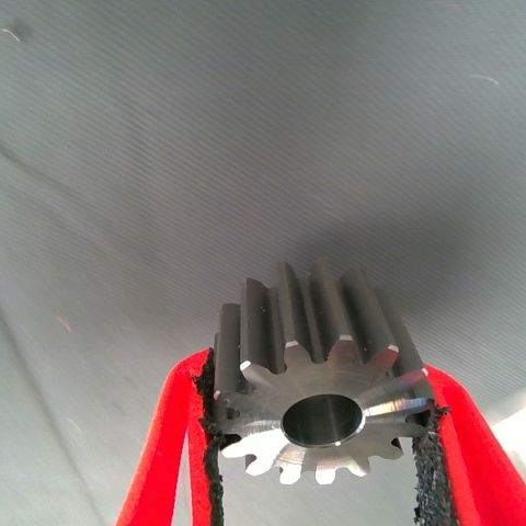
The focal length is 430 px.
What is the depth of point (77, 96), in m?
0.080
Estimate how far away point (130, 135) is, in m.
0.085
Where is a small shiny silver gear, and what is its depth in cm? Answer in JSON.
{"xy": [321, 386], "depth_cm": 7.2}
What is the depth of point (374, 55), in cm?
8.1
